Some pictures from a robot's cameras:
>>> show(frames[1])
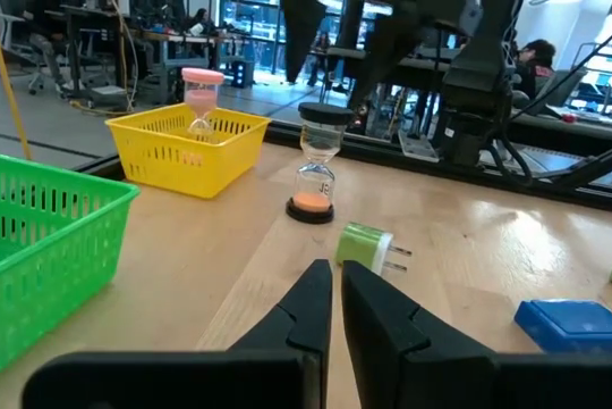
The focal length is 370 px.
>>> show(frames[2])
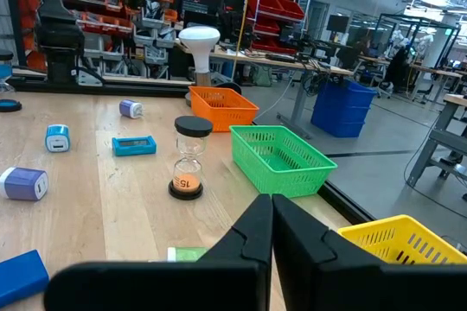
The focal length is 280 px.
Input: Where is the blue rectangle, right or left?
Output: Left.
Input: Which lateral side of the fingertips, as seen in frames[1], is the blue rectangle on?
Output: Right.
